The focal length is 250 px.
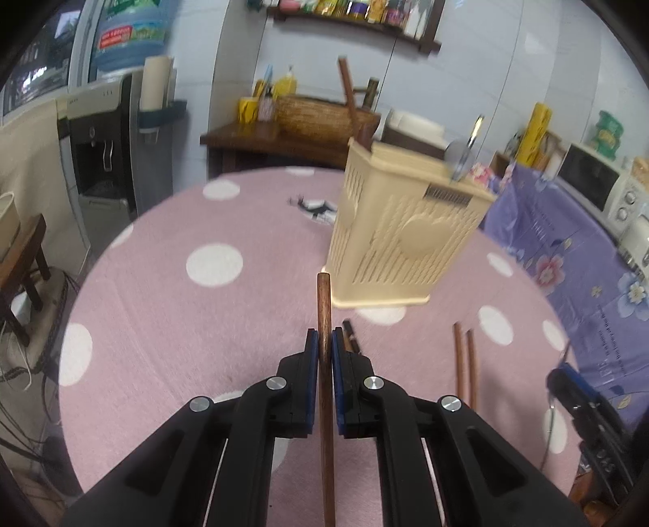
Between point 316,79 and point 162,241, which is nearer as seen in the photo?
point 162,241

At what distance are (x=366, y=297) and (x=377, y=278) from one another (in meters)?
0.028

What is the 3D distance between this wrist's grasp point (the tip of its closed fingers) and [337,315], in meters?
0.124

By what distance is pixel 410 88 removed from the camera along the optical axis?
87.1 centimetres

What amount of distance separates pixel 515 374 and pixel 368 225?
10.65 inches

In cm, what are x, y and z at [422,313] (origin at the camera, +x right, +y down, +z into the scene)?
(11.6, 4.9, 28.0)

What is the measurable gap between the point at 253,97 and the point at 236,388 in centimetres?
116.6

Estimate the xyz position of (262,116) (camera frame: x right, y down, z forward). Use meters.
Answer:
(-0.270, -0.667, 0.890)

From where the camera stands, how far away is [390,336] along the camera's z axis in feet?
0.806

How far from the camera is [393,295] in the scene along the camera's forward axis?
10.63 inches

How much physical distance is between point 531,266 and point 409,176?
0.883 m

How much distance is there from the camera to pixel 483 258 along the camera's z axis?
16.65 inches

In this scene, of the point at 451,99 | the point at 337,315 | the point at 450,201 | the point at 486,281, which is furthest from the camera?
the point at 451,99

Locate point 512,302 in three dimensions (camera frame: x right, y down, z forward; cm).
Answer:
(32.7, 5.3, 34.1)

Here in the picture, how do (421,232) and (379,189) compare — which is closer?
(379,189)

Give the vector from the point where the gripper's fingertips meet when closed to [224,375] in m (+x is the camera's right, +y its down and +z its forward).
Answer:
(-0.082, 0.050, 0.049)

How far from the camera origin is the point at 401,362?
224 mm

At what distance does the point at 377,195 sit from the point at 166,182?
3.151ft

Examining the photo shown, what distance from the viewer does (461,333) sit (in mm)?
266

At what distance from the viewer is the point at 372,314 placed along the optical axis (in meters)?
0.264

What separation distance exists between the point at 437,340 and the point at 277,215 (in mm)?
283

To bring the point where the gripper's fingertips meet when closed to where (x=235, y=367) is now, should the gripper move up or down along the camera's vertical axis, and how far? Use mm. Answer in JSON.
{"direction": "down", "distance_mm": 45}

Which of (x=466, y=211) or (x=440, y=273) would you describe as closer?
(x=466, y=211)

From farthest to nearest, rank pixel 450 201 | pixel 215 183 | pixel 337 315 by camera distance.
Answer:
pixel 215 183, pixel 337 315, pixel 450 201

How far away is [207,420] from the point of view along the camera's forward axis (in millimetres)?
57

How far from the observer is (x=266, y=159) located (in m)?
0.882

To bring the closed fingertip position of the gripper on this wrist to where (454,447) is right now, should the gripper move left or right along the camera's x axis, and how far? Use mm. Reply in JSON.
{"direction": "right", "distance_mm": 34}
